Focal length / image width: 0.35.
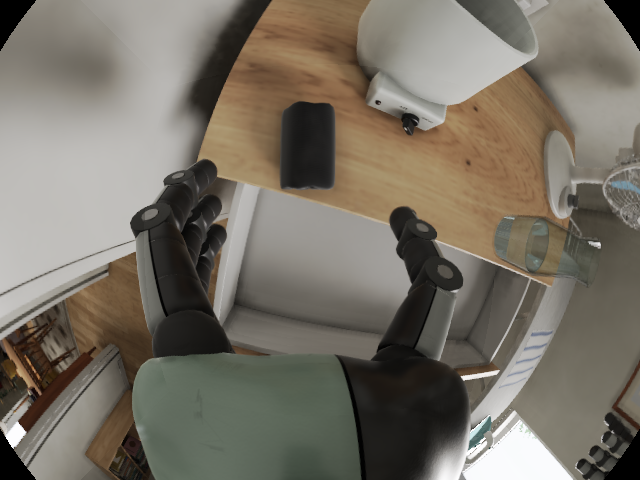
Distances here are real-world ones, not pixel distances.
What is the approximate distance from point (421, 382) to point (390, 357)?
25 millimetres

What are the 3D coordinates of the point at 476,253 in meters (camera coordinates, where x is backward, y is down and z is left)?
(-0.294, 0.021, -0.248)

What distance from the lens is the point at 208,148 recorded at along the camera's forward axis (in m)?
0.229

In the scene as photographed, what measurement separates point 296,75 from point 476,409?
3.572 ft

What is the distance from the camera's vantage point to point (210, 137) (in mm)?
227

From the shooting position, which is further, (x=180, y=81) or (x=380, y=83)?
(x=180, y=81)

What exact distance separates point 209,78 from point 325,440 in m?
0.447

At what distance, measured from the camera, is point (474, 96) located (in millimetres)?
245

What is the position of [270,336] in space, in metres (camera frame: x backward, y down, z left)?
(-0.388, 0.182, 0.093)

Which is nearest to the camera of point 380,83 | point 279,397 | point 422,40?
point 279,397

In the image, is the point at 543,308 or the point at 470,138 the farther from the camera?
the point at 543,308

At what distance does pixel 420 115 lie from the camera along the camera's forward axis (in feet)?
0.686

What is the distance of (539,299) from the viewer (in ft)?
1.500

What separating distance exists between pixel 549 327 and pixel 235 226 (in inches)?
43.79

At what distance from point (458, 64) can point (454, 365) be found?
1.895 ft

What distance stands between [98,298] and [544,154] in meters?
2.527

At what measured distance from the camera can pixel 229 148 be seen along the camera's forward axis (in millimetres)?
232

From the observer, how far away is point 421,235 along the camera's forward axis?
0.364 ft

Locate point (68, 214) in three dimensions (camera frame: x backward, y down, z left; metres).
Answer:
(-0.111, -0.024, 0.234)

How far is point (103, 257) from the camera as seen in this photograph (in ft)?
0.582

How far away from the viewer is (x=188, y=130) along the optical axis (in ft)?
0.980

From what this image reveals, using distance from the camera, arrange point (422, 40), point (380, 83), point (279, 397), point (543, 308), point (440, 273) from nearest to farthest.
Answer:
1. point (279, 397)
2. point (440, 273)
3. point (422, 40)
4. point (380, 83)
5. point (543, 308)
